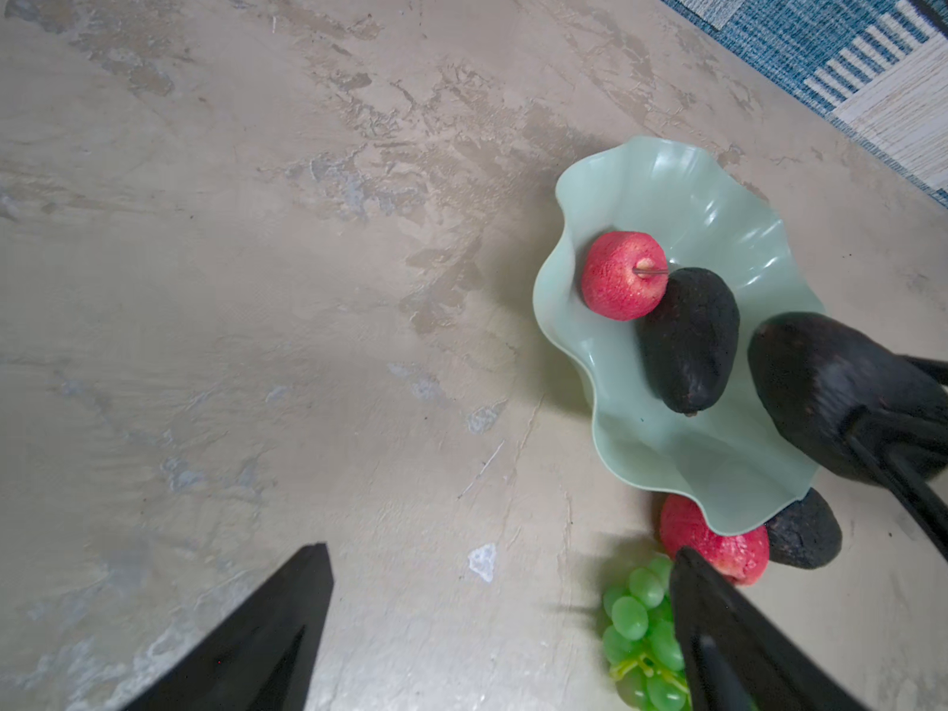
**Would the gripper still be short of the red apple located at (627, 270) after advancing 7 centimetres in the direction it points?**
yes

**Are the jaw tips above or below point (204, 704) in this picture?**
Above.

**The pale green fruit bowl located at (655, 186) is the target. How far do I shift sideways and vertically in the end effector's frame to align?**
Right by 112 millimetres, then up by 56 millimetres.

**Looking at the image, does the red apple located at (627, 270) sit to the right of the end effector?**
yes

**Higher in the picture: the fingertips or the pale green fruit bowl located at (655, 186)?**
The pale green fruit bowl located at (655, 186).

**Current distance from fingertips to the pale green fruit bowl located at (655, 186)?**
About 262 millimetres.

